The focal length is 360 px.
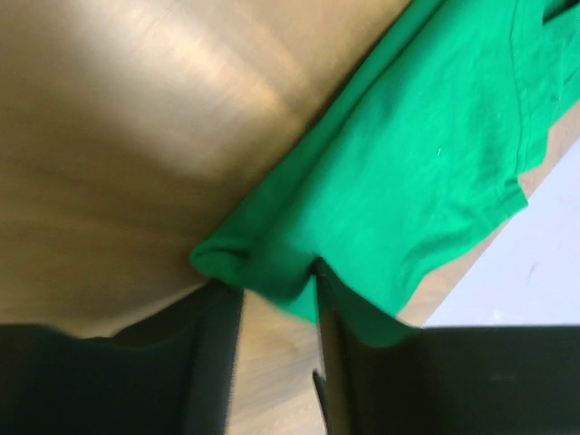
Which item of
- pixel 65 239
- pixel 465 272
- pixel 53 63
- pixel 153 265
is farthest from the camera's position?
pixel 465 272

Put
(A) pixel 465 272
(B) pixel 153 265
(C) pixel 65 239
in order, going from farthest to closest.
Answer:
(A) pixel 465 272 → (B) pixel 153 265 → (C) pixel 65 239

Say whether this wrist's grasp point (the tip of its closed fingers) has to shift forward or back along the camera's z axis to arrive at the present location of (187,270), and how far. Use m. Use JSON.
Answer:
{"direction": "back", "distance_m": 0.019}

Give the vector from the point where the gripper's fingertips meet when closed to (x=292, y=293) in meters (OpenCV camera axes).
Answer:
(0.006, 0.014, 0.004)

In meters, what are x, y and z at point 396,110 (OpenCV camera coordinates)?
(0.040, -0.043, 0.135)

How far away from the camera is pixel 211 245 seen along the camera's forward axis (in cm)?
12.4

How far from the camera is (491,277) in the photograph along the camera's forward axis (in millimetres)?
629

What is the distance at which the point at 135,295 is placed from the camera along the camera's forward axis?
0.121 m

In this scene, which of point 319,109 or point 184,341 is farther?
point 319,109

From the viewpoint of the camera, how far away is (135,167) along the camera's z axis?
9.3 centimetres

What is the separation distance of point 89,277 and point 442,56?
0.484 feet

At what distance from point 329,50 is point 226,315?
0.089 m

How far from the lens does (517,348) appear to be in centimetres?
3.3

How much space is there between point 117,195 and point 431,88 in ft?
0.414

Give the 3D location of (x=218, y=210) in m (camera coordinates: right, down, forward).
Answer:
(-0.026, -0.004, 0.123)

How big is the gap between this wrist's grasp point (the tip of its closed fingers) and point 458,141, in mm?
122

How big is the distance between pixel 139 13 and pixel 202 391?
0.082m

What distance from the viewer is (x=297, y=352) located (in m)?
0.271

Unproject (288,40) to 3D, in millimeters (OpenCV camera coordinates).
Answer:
(-1, -52, 101)

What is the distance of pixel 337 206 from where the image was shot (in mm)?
147

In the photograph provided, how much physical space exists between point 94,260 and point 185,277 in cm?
3.7

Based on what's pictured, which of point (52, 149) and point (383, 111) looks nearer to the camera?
point (52, 149)

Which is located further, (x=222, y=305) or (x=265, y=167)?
(x=265, y=167)

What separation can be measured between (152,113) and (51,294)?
0.193ft

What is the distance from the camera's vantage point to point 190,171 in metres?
0.106

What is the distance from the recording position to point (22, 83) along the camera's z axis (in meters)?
0.067

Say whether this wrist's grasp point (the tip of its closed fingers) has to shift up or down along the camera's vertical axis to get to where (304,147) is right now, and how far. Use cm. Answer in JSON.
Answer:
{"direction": "up", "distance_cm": 4.3}
